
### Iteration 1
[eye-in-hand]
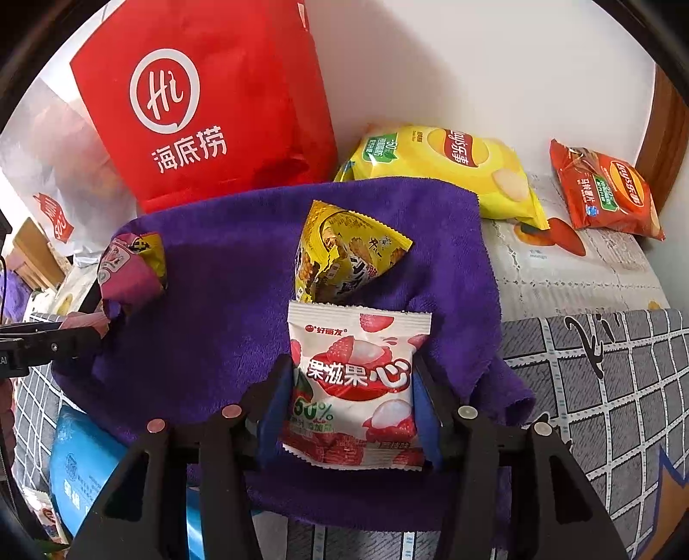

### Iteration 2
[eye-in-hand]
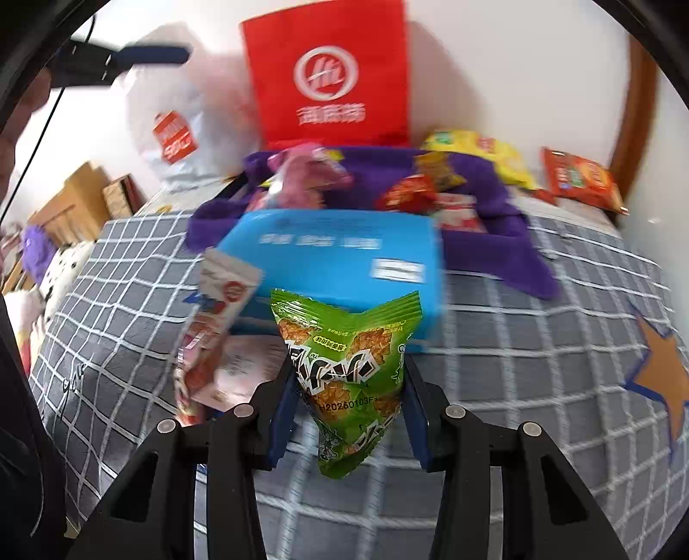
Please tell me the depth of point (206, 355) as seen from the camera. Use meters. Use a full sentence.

The z-distance from the camera to point (206, 355) is 0.137m.

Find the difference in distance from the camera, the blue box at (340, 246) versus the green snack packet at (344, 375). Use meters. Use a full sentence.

How much farther the blue box at (340, 246) is than the green snack packet at (344, 375) from the camera: 0.071m.

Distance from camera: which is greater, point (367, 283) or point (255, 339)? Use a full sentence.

Depth comparison of point (367, 283) and point (255, 339): the farther is point (255, 339).

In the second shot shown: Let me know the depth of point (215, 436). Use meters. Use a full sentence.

From where the picture was taken, point (215, 436) is about 0.061m away.

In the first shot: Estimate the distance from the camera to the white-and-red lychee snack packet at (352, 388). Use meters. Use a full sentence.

The distance from the camera to the white-and-red lychee snack packet at (352, 388) is 0.102m.

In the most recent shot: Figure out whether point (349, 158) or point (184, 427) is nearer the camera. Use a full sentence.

Of point (184, 427) and point (349, 158), the lower depth value goes to point (184, 427).

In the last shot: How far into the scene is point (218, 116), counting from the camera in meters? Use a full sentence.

Measured from the camera, point (218, 116) is 0.308m away.

